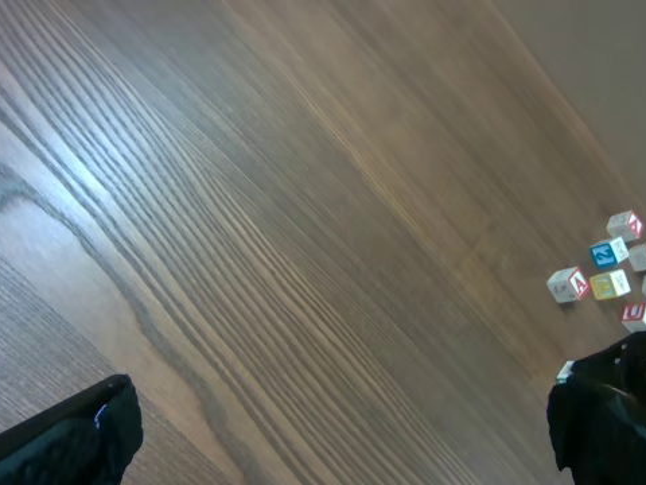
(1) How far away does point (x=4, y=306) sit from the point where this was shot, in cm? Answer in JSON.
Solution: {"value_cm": 29.6}
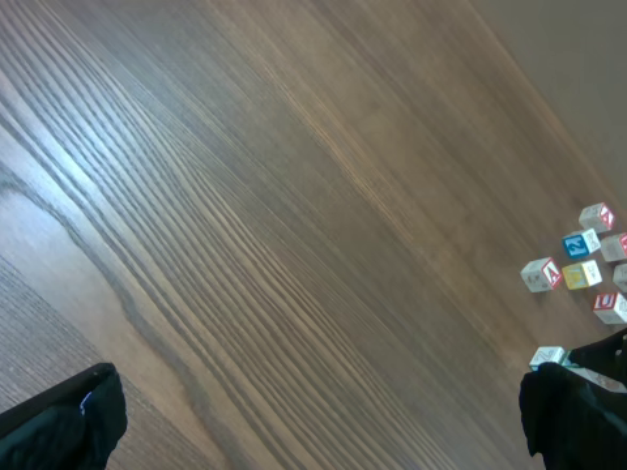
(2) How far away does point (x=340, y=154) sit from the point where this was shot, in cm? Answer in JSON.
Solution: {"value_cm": 43.8}
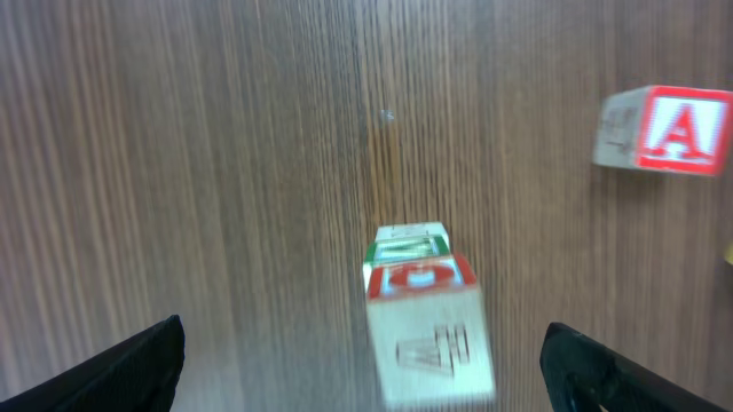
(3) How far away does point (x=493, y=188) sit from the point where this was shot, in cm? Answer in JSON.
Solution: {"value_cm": 17.5}
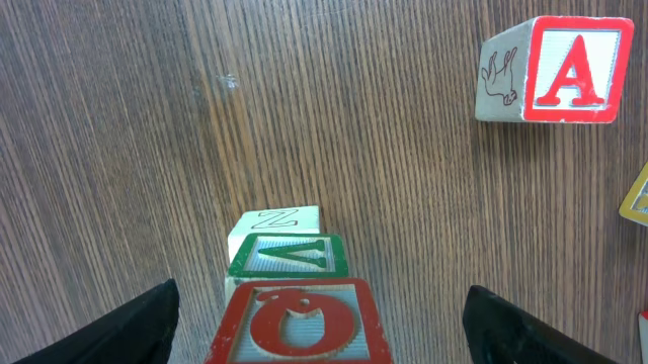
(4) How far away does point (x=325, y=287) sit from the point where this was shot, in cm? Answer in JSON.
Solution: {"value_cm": 7.4}
